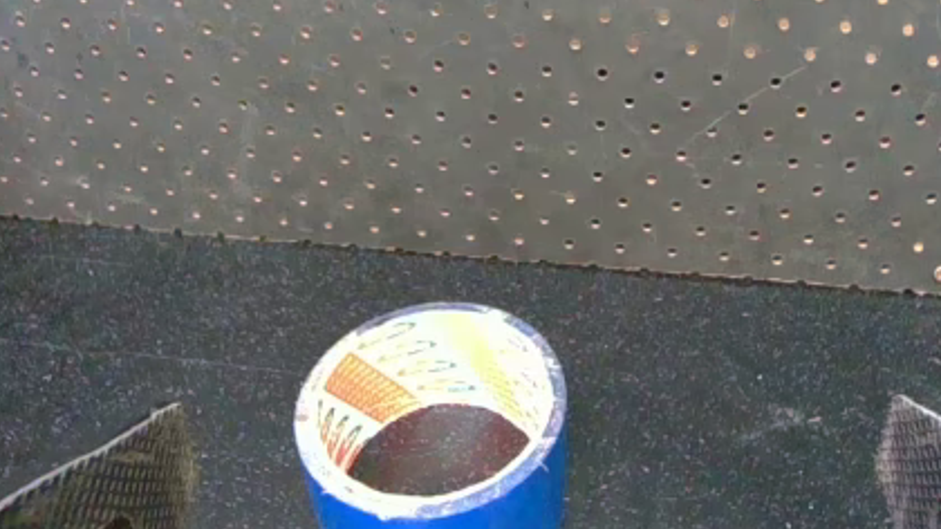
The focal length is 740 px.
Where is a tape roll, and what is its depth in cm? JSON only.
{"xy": [435, 388], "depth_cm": 29.6}
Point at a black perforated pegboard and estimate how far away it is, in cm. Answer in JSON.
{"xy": [807, 30], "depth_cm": 31.1}
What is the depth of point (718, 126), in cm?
33.5
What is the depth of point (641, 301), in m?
0.356
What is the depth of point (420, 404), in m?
0.299
